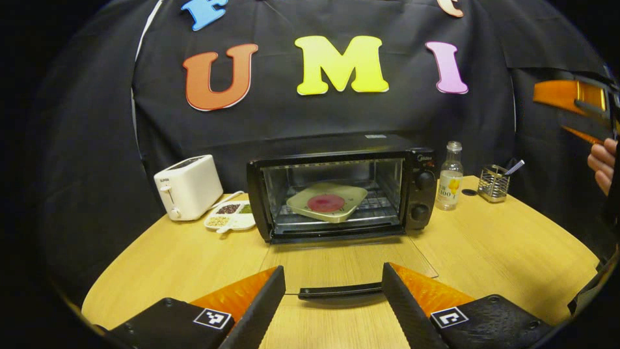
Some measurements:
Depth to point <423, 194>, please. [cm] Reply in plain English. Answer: The camera is 31.8cm from point <423, 194>.
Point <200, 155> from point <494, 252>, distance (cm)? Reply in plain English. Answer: My estimate is 91.7cm.
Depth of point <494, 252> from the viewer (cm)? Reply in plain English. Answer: 24.2cm.
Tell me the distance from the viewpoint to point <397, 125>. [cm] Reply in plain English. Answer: Roughly 65.6cm.
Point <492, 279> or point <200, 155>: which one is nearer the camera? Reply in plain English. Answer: Point <492, 279>, it seems.
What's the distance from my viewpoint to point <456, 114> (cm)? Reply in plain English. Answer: 62.6cm from the camera.
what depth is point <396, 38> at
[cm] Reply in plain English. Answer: 57.0cm from the camera.
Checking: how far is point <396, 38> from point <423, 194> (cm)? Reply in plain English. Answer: 68.4cm or so.
